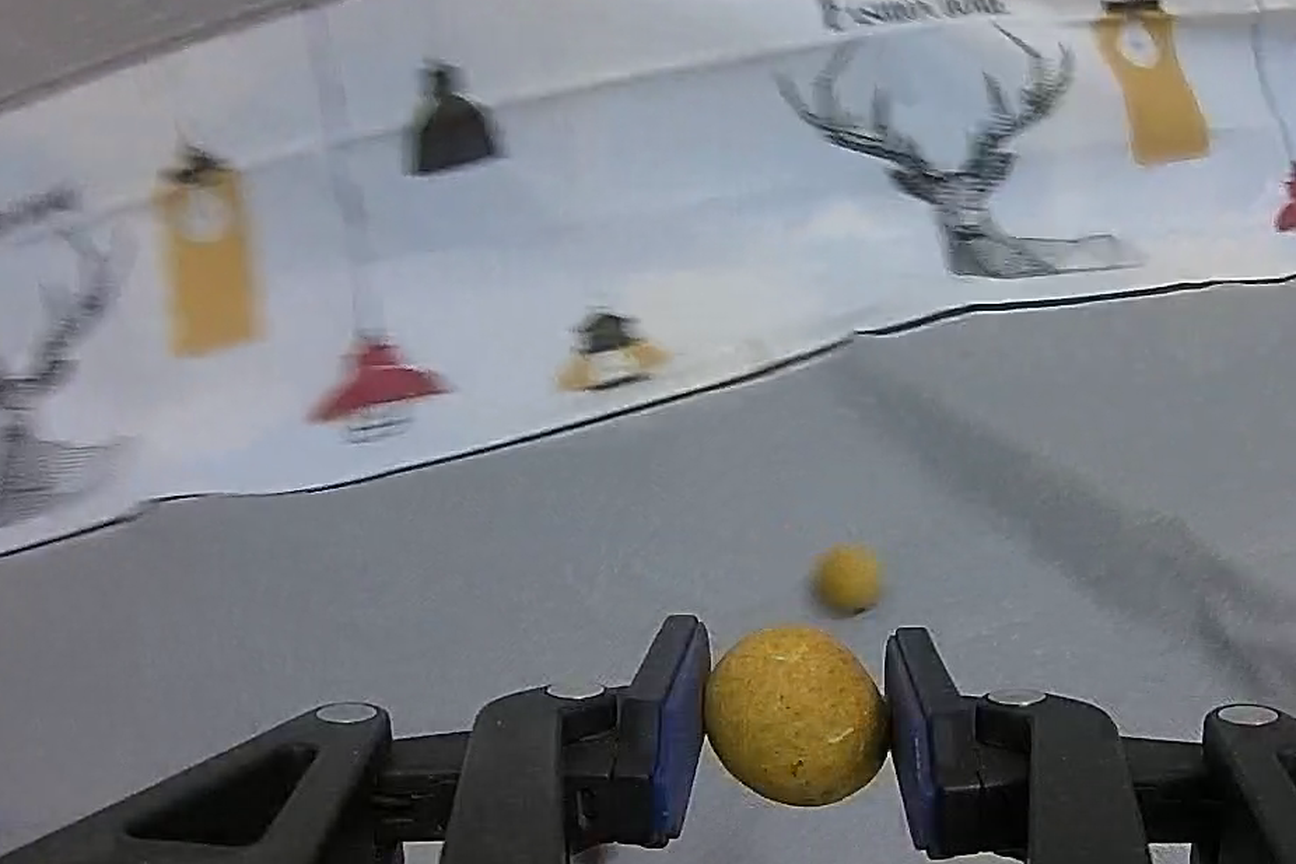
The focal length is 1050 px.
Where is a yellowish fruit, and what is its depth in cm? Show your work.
Position in the image: (797, 719)
Edges: (737, 777), (855, 658)
Span in pixels = √((855 − 737)² + (777 − 658)²) = 168 px
Actual span ≈ 2.0 cm
Depth = focal length × actual span / span in pixels = 1050 × 2.0 / 168 = 12.5 cm
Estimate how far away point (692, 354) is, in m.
0.552
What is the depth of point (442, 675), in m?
0.377
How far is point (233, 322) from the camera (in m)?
0.548
